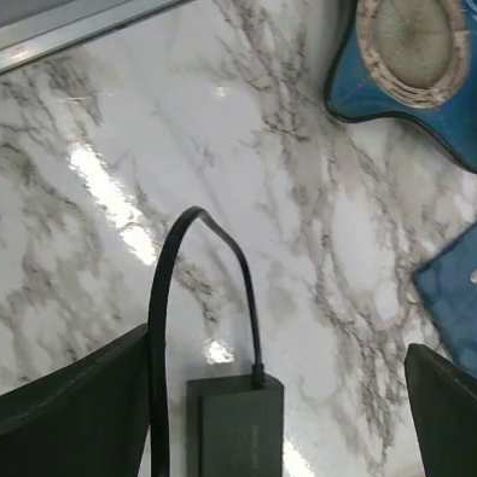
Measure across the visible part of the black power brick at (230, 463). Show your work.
True size ≈ 6.1 cm
Edge pixels: (187, 463), (281, 463)
Size in pixels = 281 - 187 = 94 px
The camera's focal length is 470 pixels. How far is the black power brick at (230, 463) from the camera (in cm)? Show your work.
Depth = focal length * true size / size in pixels = 470 * 6.1 / 94 = 30.5 cm
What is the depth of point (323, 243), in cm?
35.1
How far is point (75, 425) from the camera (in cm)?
9.6
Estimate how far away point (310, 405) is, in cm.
36.1
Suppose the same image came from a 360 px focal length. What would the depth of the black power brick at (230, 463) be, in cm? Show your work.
Depth = focal length * true size / size in pixels = 360 * 6.1 / 94 = 23.4 cm
